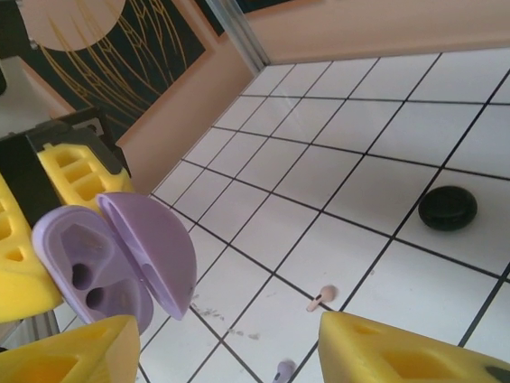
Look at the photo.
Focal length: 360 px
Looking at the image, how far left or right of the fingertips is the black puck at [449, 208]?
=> 8.5 in to the right
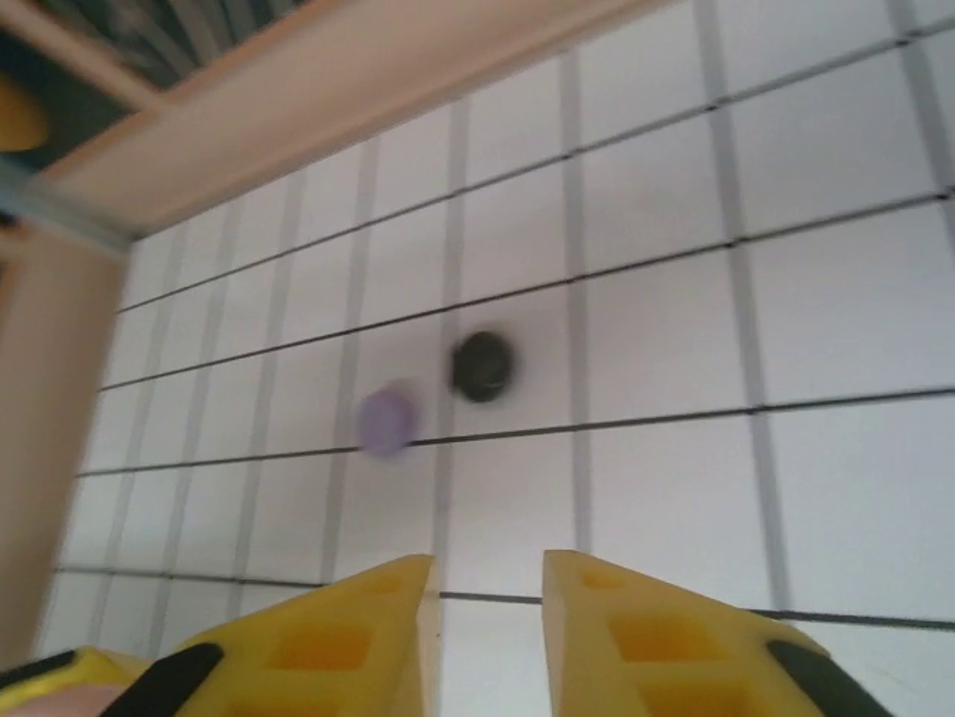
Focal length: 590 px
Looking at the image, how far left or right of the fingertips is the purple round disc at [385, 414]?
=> 2.7 in to the left
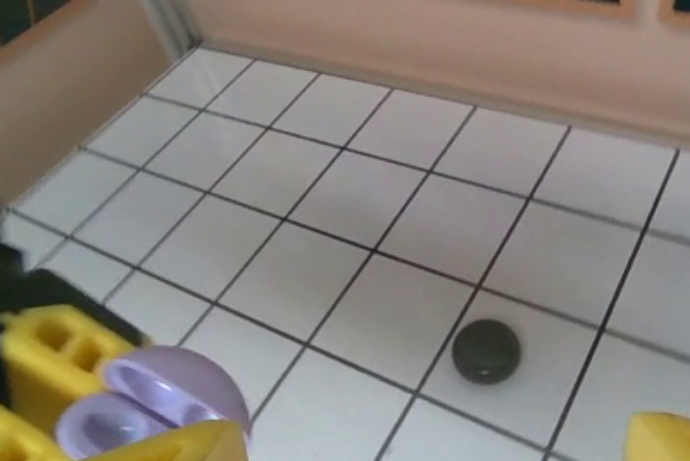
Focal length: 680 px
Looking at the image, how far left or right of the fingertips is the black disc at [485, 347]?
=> 1.7 in to the right
